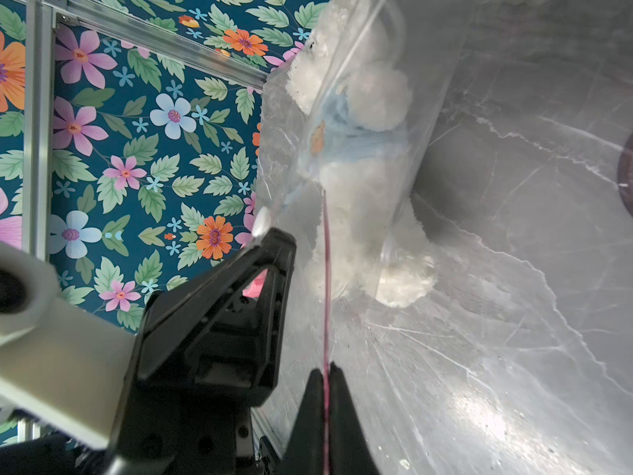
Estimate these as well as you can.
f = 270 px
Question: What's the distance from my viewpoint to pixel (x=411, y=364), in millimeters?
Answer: About 296 mm.

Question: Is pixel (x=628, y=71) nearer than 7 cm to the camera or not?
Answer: No.

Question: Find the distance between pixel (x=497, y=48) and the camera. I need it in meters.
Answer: About 0.231 m.

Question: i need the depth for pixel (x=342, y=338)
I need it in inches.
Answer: About 15.3 in.

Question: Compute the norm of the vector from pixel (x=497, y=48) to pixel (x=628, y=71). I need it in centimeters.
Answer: About 9.4 cm.

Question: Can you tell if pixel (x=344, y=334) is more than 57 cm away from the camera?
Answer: No.

